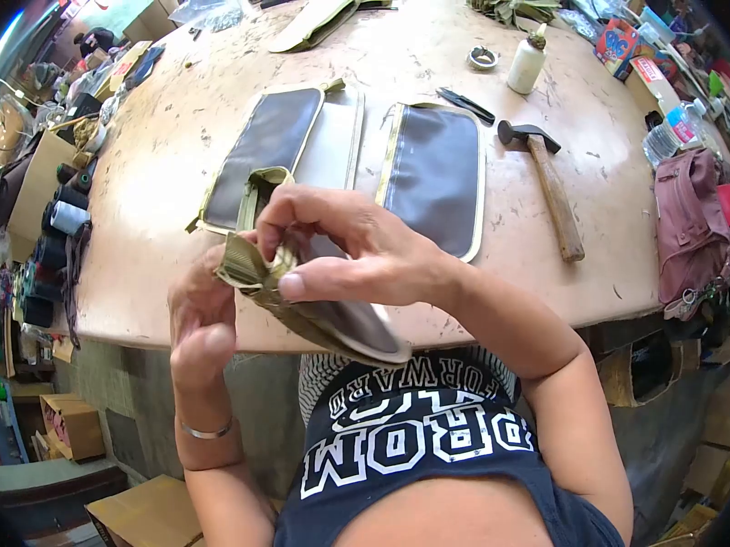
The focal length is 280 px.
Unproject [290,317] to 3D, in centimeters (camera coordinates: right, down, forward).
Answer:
(-3.7, 2.2, 13.6)

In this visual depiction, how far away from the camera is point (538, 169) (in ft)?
0.986

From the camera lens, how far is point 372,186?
0.332 metres

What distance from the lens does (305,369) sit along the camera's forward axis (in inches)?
18.09

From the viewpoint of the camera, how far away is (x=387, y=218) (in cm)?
14.2

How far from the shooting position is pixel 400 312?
0.302 metres

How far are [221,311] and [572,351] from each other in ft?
0.955

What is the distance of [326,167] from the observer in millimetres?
326

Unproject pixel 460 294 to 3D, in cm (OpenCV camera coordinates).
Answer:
(6.0, 1.3, 16.8)

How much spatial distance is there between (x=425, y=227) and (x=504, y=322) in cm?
14.8

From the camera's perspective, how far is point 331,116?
1.082 ft

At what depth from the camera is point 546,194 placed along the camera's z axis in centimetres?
29.0

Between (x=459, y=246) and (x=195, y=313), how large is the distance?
0.864 ft

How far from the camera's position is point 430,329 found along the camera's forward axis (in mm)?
292

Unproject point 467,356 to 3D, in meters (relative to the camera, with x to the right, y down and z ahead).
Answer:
(0.141, 0.114, 0.356)
